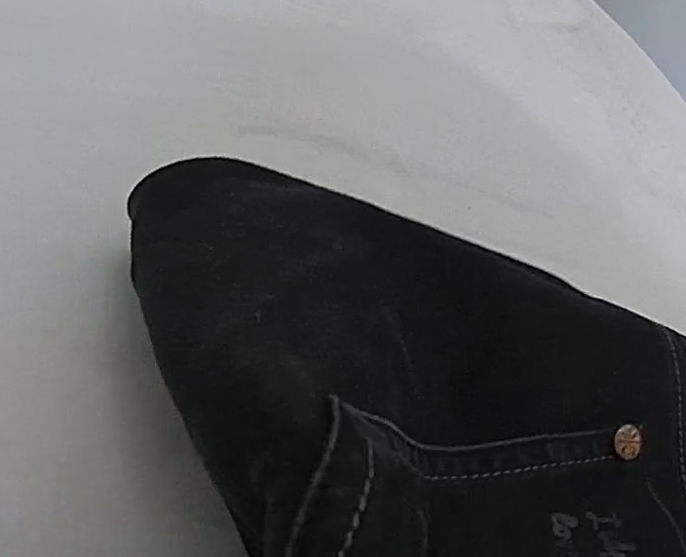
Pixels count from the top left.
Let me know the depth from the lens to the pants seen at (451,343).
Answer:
155mm.
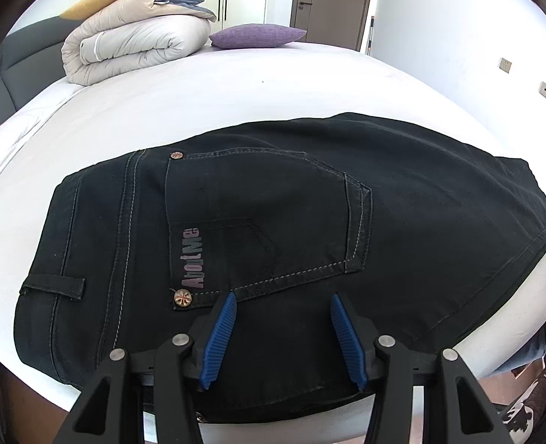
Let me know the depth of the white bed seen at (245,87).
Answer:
347mm.
